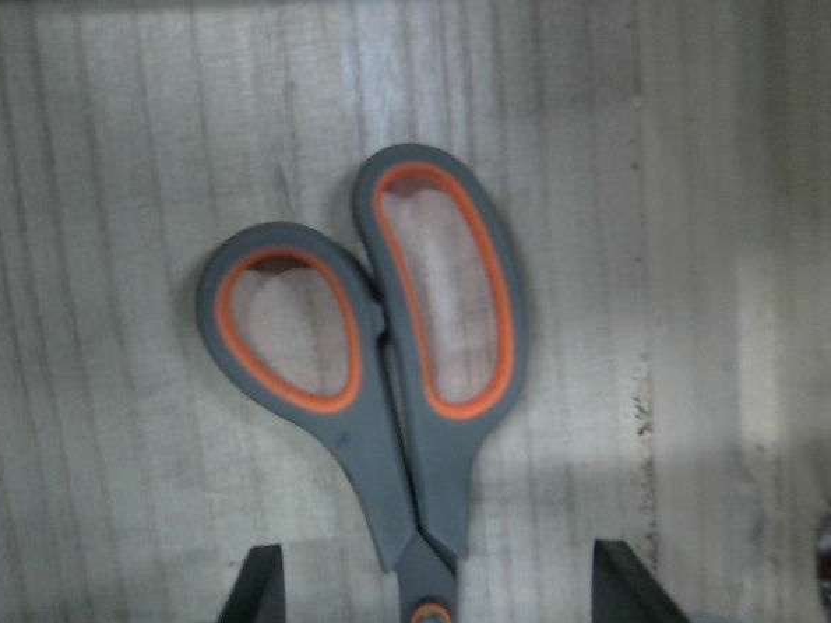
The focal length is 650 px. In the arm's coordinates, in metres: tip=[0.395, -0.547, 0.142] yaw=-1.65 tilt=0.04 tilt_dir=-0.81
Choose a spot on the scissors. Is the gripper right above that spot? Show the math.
Scissors: at (409, 481)
Where the gripper would land: (432, 559)
Gap right in the image ≈ -0.006 m
Gap up in the image ≈ 0.021 m
Image right, in the arm's axes = (cos(yaw), sin(yaw)) = (cos(-1.65), sin(-1.65)) = (-0.079, -0.997)
Image up, in the arm's axes = (-sin(yaw), cos(yaw)) = (0.997, -0.079)
Move = gap right × image right + gap up × image up = -0.006 × (-0.079, -0.997) + 0.021 × (0.997, -0.079) = (0.021, 0.004) m
Goal = tip + move = (0.395, -0.547) + (0.021, 0.004) = (0.416, -0.543) m
Length of the move = √(0.021² + 0.004²) = 0.021 m
Lined up (within 0.02 m)? 0.021 ≥ 0.02, so no
